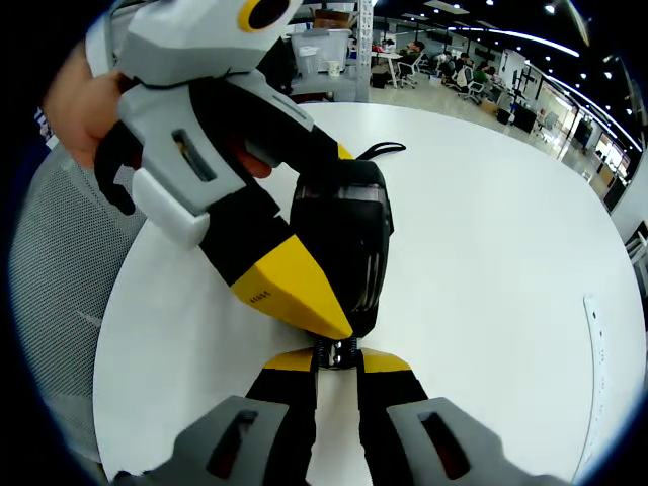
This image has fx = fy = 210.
1. Depth estimate for point [506, 211], please.
(A) 31.2 centimetres
(B) 12.7 centimetres
(C) 20.0 centimetres
C
2. Given point [227, 174] and point [441, 296], return the one closer to the camera.
(A) point [227, 174]
(B) point [441, 296]
A
3. I need to know which is nearer the camera, point [319, 269] or point [461, 317].
(A) point [461, 317]
(B) point [319, 269]
B
4. If you stretched a string from point [333, 354] straight to point [506, 211], how long would it be?
(A) 7.9 centimetres
(B) 46.5 centimetres
(C) 14.2 centimetres
(D) 25.7 centimetres
D
5. Guess how far point [333, 354] is from the lens.
(A) 25.3 centimetres
(B) 16.6 centimetres
(C) 10.8 centimetres
(D) 38.8 centimetres
C
